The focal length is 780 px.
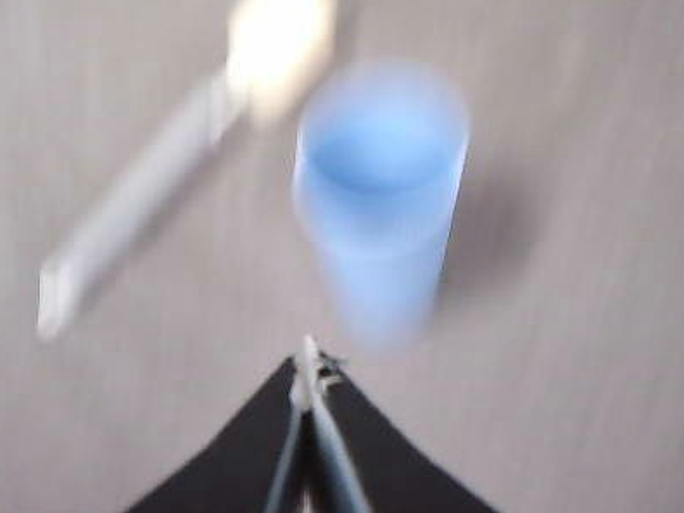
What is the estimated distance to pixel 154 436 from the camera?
434mm

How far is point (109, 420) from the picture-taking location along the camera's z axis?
1.449 ft

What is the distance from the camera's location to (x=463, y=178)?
0.53 metres

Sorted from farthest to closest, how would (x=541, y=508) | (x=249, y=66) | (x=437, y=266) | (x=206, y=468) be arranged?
1. (x=249, y=66)
2. (x=437, y=266)
3. (x=541, y=508)
4. (x=206, y=468)

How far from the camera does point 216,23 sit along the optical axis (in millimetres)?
659

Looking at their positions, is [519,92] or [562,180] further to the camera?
[519,92]

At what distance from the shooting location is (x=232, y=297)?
0.49 metres

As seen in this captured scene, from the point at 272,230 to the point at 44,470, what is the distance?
19.9 cm

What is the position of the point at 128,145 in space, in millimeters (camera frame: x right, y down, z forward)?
(-160, -83, 576)

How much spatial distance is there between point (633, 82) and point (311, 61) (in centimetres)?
23.9

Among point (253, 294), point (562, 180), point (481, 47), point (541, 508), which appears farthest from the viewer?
point (481, 47)

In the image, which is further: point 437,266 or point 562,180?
point 562,180

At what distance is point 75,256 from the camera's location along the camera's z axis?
51.5 centimetres

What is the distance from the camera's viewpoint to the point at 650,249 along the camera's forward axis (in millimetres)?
480

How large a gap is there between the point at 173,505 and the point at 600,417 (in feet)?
1.22

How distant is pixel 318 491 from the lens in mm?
113

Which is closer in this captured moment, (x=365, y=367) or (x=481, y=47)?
(x=365, y=367)

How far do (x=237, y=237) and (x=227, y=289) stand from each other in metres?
0.04

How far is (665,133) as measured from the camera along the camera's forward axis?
0.54 m

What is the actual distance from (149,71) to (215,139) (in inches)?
4.12

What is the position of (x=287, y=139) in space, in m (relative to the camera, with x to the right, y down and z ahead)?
(-0.040, -0.087, 0.568)

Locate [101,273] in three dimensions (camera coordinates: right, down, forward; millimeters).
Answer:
(-158, 11, 505)

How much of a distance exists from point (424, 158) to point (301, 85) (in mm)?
203
